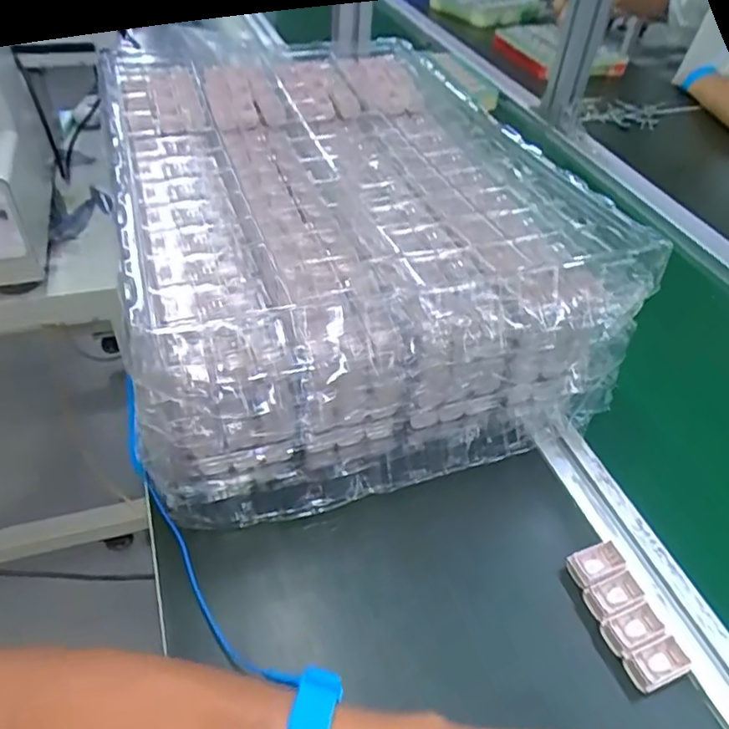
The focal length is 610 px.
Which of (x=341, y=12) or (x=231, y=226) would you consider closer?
(x=231, y=226)

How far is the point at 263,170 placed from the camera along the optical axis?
0.555m

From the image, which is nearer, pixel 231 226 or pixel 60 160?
pixel 231 226

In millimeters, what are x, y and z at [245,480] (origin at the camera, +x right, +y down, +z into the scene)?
(-82, 80, 420)

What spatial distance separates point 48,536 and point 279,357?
0.931 metres

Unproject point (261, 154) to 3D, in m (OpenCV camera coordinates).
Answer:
(-0.097, -0.198, 0.576)

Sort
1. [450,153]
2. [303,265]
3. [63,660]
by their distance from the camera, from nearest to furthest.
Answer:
1. [63,660]
2. [303,265]
3. [450,153]

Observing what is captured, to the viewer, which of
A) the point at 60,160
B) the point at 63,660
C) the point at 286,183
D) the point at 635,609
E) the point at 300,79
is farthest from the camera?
the point at 60,160

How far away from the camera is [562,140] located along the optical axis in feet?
3.103

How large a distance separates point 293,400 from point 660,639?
0.267m

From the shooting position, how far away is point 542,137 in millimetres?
972

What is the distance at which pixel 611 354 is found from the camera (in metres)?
0.454

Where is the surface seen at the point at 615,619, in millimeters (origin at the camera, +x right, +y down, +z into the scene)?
(159, 161, 386)

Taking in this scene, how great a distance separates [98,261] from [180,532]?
0.454 metres

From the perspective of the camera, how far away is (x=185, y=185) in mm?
537

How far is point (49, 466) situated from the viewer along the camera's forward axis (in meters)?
1.557

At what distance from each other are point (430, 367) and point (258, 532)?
166 mm

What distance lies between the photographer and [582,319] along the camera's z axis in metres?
0.421

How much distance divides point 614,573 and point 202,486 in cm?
27.9

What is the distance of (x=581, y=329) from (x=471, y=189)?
17.6 cm

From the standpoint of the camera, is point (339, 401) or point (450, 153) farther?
point (450, 153)

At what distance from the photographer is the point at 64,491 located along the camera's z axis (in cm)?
158.3

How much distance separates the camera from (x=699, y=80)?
1069mm
